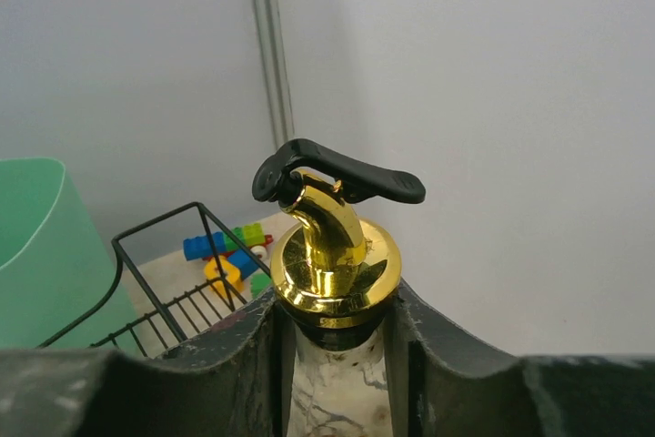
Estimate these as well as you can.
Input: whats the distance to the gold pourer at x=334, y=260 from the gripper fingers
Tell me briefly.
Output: 3.9 centimetres away.
